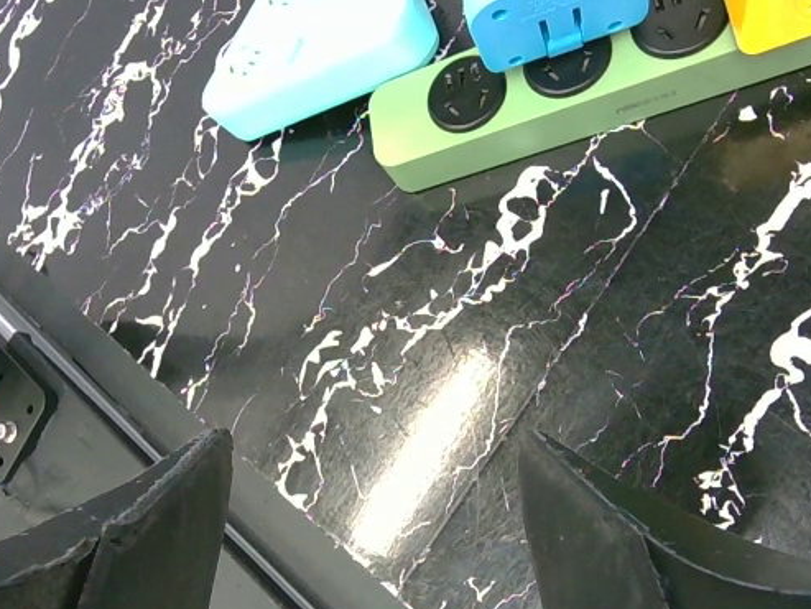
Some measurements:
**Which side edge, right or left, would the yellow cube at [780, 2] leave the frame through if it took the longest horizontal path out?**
left

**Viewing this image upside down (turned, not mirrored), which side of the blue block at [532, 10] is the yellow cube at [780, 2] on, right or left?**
left

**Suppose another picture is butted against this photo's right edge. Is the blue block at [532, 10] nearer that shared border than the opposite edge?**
yes

